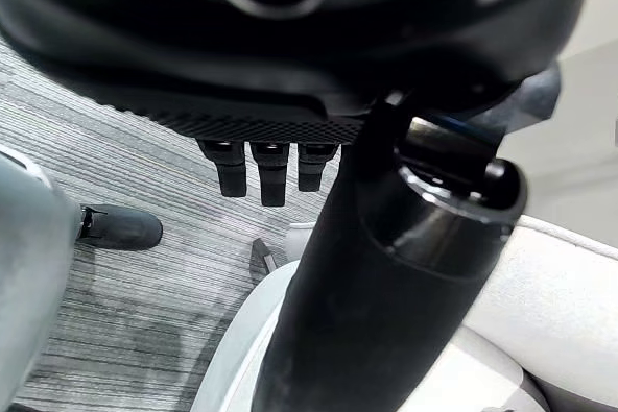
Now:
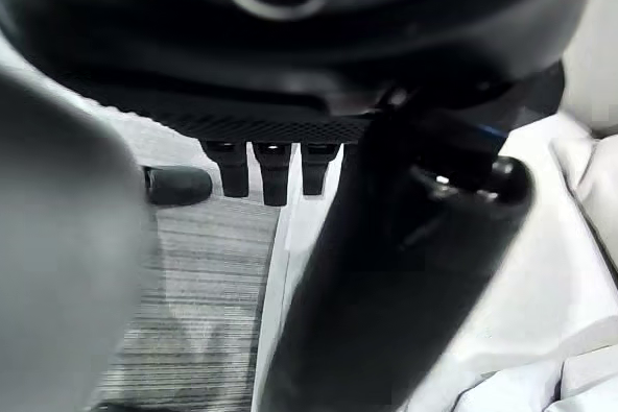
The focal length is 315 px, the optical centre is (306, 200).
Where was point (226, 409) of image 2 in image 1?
out of view
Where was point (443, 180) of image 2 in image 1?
moved
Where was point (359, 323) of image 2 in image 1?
on the gripper
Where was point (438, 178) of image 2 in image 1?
moved
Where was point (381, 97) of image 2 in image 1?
on the gripper
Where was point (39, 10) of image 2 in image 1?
on the gripper
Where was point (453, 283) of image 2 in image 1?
on the gripper
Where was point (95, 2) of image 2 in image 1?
on the gripper
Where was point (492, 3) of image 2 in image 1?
on the gripper
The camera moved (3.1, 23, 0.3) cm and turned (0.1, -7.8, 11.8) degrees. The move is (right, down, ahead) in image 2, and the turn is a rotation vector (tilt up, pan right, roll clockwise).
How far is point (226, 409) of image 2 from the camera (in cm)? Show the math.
Match in image 1: out of view, so can't triangulate
Depth: about 57.7 cm
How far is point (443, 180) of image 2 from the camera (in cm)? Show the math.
Match in image 1: it moved, so can't triangulate
Depth: about 6.6 cm
